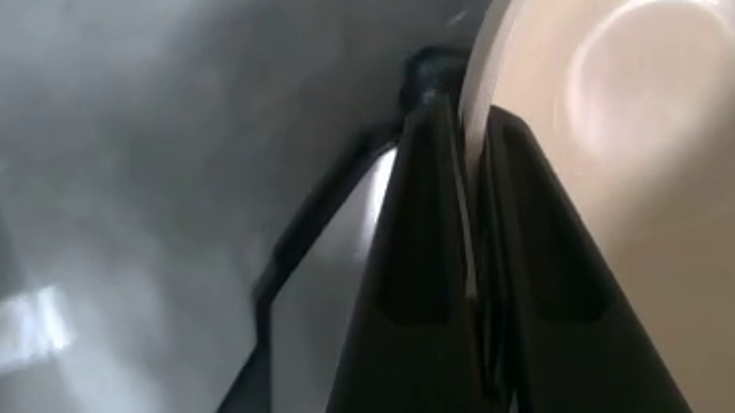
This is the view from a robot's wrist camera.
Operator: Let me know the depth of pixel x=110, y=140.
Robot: Looks like 0.654 m.
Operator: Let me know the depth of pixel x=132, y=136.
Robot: Looks like 0.656 m.
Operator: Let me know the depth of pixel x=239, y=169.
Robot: Looks like 0.688 m.
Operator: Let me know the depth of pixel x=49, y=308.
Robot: Looks like 0.703 m.
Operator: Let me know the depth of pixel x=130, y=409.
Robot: Looks like 0.785 m.
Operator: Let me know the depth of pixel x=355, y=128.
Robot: Looks like 0.688 m.
